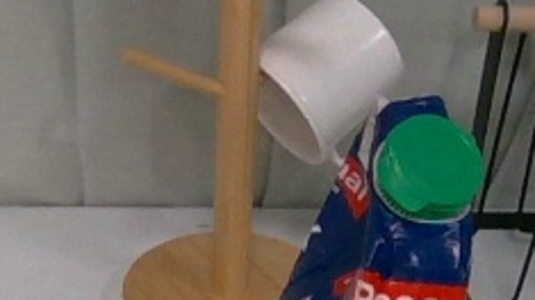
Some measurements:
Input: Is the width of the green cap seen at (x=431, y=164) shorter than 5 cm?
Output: Yes.
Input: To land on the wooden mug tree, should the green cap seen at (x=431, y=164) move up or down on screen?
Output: down
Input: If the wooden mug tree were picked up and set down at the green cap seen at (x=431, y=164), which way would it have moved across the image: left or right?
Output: right
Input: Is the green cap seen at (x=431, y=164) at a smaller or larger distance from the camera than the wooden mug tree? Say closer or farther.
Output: closer
